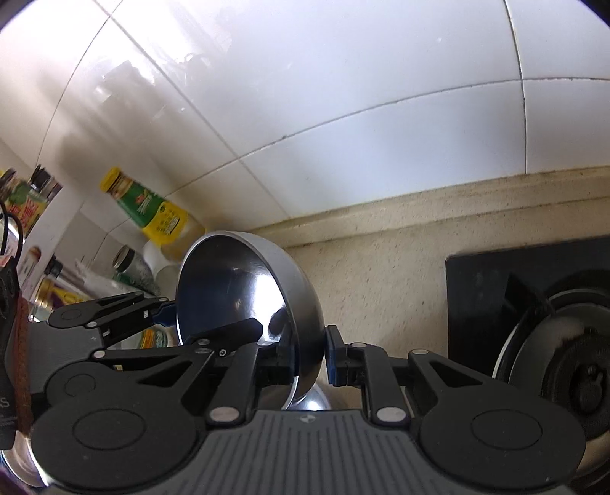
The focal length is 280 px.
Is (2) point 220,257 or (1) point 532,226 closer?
(2) point 220,257

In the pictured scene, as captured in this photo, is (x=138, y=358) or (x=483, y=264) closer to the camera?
(x=138, y=358)

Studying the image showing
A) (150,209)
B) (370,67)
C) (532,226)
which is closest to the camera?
(370,67)

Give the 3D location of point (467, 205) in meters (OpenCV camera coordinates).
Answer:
(0.196, -0.073, 0.302)

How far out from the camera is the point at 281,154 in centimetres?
31.5

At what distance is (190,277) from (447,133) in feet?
0.884

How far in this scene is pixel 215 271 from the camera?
18.0 cm

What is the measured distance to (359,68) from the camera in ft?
0.686

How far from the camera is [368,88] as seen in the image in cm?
22.5

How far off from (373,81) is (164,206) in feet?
0.985

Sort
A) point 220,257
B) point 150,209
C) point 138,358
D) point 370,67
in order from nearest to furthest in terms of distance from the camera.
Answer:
point 138,358 < point 220,257 < point 370,67 < point 150,209

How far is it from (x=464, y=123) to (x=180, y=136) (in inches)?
12.74

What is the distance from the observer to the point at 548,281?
220 millimetres

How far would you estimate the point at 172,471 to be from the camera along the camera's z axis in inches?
1.48

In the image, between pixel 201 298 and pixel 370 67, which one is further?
pixel 370 67

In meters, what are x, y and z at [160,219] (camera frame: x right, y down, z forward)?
(-0.194, -0.062, 0.348)

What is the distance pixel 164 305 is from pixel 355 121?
9.47 inches

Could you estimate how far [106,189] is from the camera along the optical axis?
0.297 meters

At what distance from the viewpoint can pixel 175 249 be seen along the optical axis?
0.381 metres

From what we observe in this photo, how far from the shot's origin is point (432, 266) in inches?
12.27

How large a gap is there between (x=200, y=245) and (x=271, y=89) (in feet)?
0.597

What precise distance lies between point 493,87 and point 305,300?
257 mm

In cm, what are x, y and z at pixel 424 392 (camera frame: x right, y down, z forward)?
(3.4, 3.7, 7.2)
